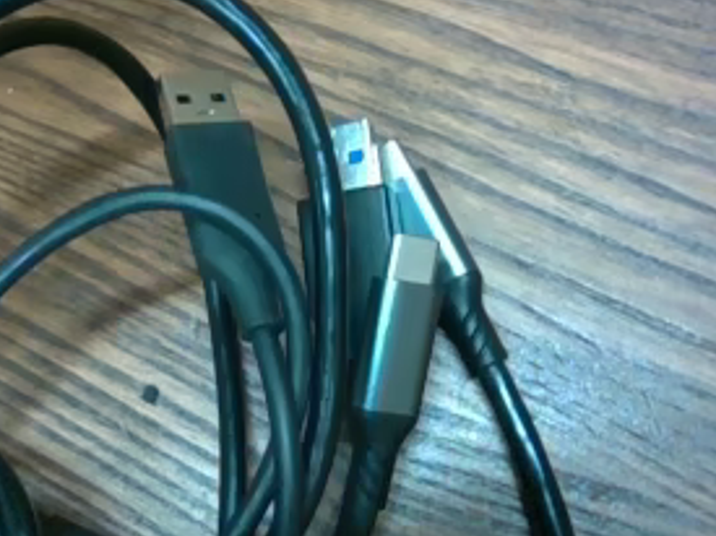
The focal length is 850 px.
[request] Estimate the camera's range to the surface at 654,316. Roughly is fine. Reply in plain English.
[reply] The distance from the camera to the surface at 654,316 comes out to 15 cm.
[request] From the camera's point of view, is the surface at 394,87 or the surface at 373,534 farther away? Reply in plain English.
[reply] Checking the surface at 373,534 against the surface at 394,87, the farther from the camera turns out to be the surface at 394,87.
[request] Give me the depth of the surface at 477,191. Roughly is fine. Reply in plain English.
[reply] From where the picture was taken, the surface at 477,191 is about 16 cm away.
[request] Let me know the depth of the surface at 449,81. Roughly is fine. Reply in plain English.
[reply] Measured from the camera, the surface at 449,81 is 17 cm away.
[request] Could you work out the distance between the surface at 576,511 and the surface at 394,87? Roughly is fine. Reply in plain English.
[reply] The 3D distance between the surface at 576,511 and the surface at 394,87 comes to 8 cm.
